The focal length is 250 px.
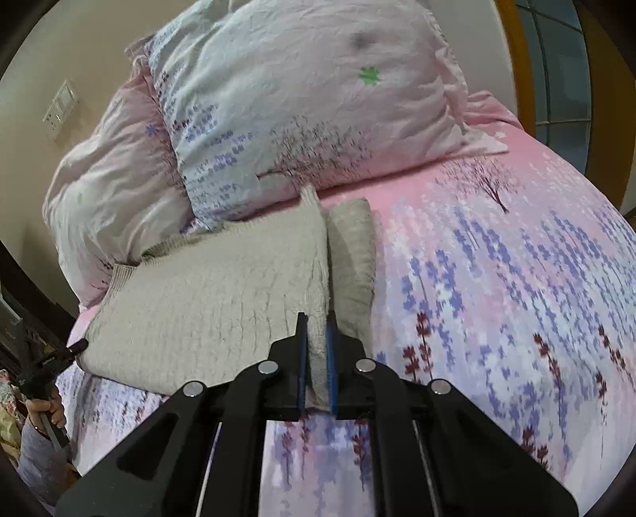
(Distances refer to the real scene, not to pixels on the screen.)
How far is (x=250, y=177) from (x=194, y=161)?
0.092 metres

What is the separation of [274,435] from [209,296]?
136 millimetres

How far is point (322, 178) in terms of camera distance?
0.275 m

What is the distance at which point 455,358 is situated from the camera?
4.85 inches

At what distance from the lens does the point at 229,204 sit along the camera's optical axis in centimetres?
30.3

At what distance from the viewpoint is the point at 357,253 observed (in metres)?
0.195

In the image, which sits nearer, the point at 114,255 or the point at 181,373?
the point at 181,373

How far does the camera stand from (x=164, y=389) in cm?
16.1

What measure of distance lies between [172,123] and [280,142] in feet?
0.592

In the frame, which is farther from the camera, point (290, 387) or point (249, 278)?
point (249, 278)

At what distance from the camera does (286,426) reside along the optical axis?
5.24 inches

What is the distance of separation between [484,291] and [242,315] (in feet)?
0.600

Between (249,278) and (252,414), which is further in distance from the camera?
(249,278)

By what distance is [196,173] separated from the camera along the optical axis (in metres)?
0.293

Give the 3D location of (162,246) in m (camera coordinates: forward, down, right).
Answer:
(0.341, -0.023, -0.251)

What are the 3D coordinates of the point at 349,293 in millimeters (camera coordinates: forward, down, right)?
(172, 24, 23)

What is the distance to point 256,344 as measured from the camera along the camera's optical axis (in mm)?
164
